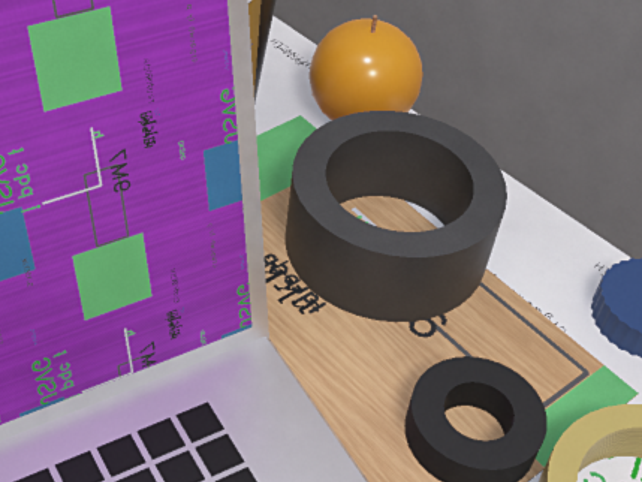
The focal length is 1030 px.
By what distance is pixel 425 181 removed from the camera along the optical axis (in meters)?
0.574

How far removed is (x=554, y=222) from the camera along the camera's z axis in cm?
59.1

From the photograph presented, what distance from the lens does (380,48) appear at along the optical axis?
587 millimetres

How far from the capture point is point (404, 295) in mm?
511

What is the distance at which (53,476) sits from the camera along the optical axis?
430 millimetres

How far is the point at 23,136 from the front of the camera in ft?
1.239

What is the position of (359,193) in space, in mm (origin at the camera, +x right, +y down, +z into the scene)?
(22, -27, 585)

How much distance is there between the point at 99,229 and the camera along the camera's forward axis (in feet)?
1.360

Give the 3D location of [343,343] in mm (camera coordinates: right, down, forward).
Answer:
(11, 51, 512)

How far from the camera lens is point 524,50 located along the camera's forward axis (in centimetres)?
94.3

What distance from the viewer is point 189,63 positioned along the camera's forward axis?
1.315 ft
